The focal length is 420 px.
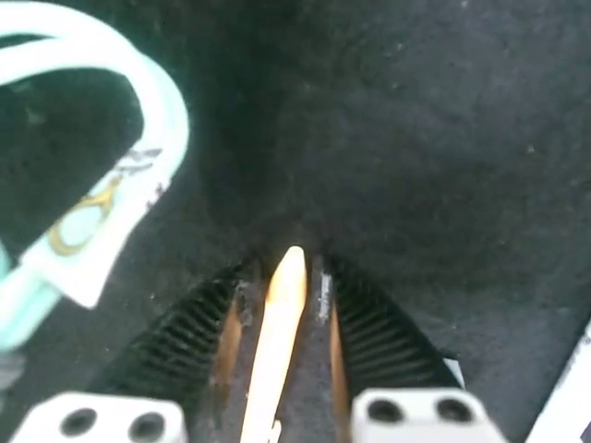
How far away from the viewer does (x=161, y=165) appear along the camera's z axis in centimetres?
10.5

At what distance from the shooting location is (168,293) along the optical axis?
0.428 ft

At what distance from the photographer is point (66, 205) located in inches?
4.63

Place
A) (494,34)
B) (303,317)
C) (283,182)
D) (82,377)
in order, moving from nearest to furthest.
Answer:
1. (494,34)
2. (283,182)
3. (303,317)
4. (82,377)

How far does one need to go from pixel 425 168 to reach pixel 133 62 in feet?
0.231

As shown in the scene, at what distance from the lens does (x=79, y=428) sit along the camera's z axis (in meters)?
0.074

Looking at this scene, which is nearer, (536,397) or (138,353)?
(138,353)

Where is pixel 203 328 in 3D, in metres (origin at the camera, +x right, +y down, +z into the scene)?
(-0.021, 0.027, 0.099)

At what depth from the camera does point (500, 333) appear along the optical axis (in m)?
0.129

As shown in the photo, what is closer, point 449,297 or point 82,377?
point 449,297

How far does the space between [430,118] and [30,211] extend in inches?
4.35

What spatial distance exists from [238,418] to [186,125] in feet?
0.409

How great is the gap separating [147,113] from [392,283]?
0.080 metres

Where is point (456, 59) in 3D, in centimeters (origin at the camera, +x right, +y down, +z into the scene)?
(3.4, -3.2, 8.7)

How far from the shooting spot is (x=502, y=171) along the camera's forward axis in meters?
0.099

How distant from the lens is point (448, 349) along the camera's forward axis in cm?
13.5

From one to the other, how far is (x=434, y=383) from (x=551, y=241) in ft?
0.175

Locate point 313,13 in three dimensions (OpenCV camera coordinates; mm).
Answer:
(5, -40, 83)

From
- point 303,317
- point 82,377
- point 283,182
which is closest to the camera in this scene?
point 283,182

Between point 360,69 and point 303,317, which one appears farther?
point 303,317

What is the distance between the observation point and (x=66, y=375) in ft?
0.529

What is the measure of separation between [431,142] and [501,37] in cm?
2.4

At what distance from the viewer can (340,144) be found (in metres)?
0.098
